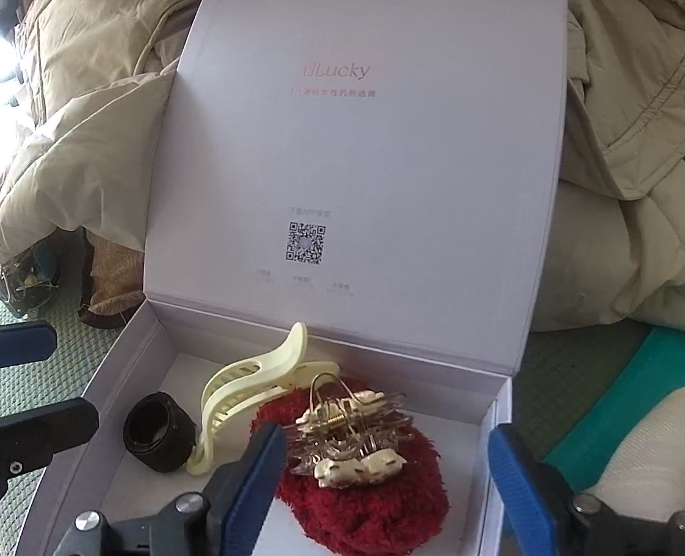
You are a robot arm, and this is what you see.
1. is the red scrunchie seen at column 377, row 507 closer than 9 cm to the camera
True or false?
False
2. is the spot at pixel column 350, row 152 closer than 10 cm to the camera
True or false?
False
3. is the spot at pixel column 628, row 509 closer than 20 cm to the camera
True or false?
True
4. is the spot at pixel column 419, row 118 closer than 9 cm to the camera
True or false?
False
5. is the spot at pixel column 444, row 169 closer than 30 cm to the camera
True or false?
True
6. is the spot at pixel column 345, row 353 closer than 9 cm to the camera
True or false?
False
